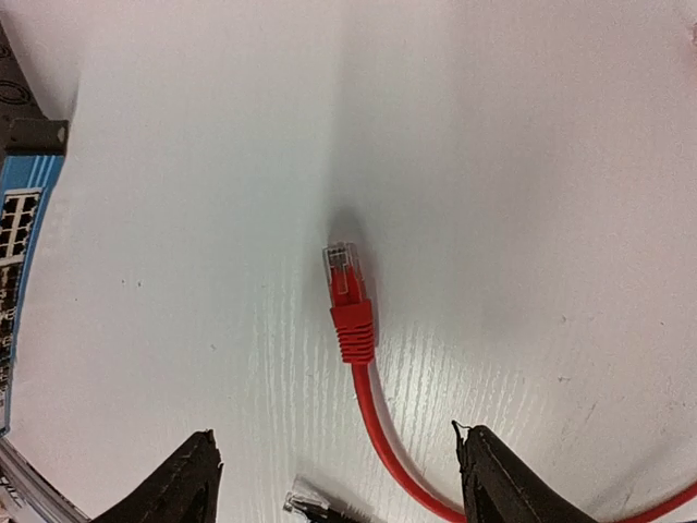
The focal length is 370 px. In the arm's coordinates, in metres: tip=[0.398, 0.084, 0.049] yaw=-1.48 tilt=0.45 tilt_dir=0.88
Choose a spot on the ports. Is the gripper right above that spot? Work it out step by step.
Ports: at (15, 223)
Where the gripper would land: (380, 375)
Gap right in the picture ≈ -0.231 m
Gap up in the picture ≈ 0.066 m
Picture right, in the arm's axes = (cos(yaw), sin(yaw)) = (cos(-1.48), sin(-1.48)) = (0.091, -0.996)
Picture up, in the arm's axes = (-sin(yaw), cos(yaw)) = (0.996, 0.091)
Move = gap right × picture right + gap up × picture up = -0.231 × (0.091, -0.996) + 0.066 × (0.996, 0.091) = (0.045, 0.236) m
Target = tip + move = (0.398, 0.084) + (0.045, 0.236) = (0.443, 0.320) m
Length of the move = √(0.045² + 0.236²) = 0.240 m
Lined up (within 0.02 m)? 0.240 ≥ 0.02, so no
